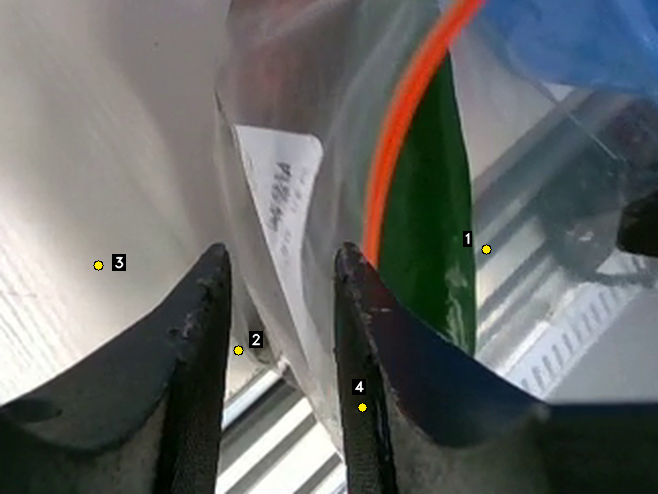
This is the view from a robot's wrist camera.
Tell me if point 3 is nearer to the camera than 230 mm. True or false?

false

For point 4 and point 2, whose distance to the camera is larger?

point 2

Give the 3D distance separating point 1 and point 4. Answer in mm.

402 mm

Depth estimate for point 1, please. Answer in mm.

495 mm

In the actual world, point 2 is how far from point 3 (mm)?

88 mm

